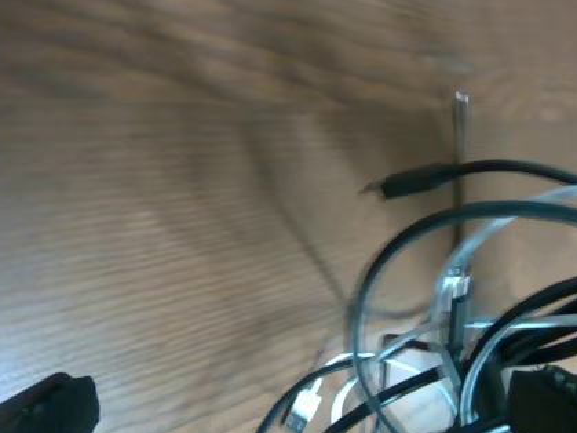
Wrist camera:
So how far away from us is the point at (x=434, y=80) in this picture?
Answer:
15.4 inches
Based on this photo, what's the distance between the point at (x=244, y=82) and the point at (x=14, y=270)?
Answer:
5.8 inches
distance from the point at (x=522, y=6) to the point at (x=519, y=294)?
Answer:
13.6 inches
